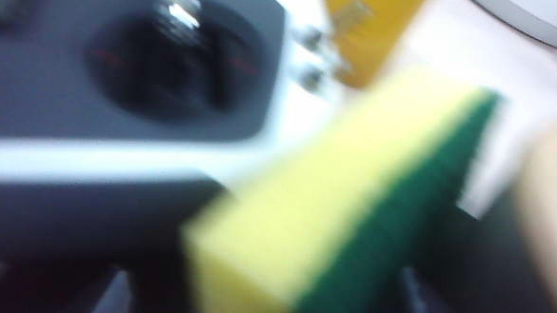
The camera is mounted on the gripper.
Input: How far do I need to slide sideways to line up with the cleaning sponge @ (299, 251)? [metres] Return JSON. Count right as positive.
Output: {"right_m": 0.008}
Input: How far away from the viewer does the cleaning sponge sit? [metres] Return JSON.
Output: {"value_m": 0.079}
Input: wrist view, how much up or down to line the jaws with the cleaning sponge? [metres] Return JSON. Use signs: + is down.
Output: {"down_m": -0.017}
